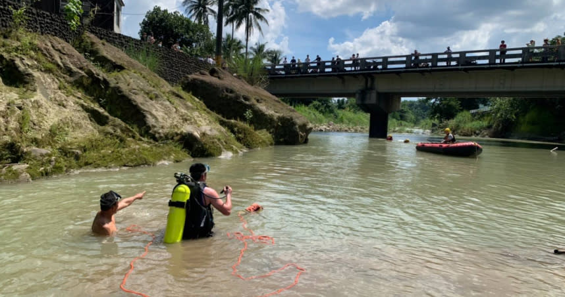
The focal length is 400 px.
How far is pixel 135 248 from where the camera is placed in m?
4.42

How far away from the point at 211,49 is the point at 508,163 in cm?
4314

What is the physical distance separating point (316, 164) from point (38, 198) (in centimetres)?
832

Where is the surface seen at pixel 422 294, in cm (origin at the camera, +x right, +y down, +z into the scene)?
(123, 129, 351)

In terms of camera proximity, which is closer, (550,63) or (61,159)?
(61,159)

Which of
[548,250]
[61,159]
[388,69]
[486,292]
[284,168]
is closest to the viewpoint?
[486,292]

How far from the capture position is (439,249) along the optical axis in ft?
15.6

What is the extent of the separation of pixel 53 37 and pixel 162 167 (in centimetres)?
569

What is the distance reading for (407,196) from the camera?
25.9 feet

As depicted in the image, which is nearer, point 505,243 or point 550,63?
point 505,243

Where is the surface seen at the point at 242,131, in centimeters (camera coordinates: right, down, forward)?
(-179, -74, 1766)

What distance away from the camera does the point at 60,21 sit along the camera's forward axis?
12688 mm

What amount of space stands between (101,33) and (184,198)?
1310 cm

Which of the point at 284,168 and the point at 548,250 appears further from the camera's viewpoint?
the point at 284,168

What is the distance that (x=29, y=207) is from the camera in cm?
583

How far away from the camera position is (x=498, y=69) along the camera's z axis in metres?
25.0

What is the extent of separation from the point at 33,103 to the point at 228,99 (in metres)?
10.7

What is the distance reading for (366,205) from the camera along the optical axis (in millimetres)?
6965

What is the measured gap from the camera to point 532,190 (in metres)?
8.98

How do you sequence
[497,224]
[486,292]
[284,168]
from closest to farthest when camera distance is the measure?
[486,292] → [497,224] → [284,168]

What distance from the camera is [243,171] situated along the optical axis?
1057 centimetres

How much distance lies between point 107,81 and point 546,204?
1166cm

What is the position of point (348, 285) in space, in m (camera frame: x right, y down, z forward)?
(0.61, 1.26, 3.66)
